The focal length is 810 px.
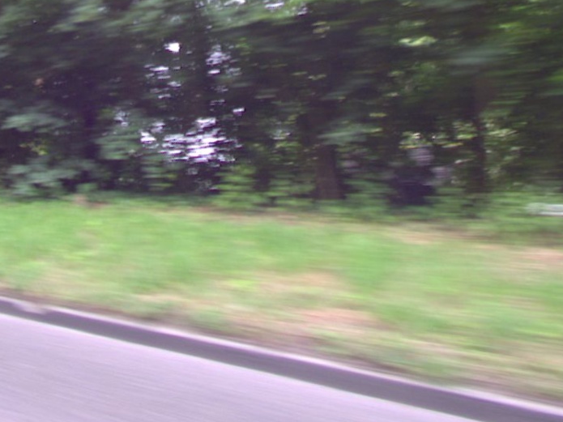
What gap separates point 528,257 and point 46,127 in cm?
684

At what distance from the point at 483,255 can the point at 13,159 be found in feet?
26.5

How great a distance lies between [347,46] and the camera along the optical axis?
9.97 meters

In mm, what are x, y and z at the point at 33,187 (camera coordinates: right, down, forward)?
(-3988, -337, 12661)

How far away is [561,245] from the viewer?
7.43 meters

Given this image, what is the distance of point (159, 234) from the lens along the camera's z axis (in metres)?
7.75

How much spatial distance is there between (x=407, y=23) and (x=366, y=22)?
479 mm

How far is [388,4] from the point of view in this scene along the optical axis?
7.97 m

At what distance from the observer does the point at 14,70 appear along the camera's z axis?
11.6 metres

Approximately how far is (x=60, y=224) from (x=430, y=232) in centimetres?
374

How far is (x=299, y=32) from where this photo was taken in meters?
8.48

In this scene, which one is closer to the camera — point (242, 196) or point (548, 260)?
point (548, 260)

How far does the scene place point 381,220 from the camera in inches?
346

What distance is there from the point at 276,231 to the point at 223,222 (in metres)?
1.47

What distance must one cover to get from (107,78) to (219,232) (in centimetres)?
596

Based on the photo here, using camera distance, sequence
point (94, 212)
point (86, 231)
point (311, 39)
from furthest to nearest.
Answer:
point (94, 212), point (311, 39), point (86, 231)

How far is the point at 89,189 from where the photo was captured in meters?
12.3

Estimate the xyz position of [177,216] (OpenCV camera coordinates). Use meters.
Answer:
(-1.11, 0.06, 8.54)

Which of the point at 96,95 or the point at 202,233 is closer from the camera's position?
the point at 202,233

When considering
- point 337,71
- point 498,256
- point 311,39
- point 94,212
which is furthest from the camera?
point 337,71

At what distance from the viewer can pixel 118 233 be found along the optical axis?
788 cm

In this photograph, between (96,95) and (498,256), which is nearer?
(498,256)

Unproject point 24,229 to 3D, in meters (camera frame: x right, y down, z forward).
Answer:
(-2.66, 0.21, 8.16)
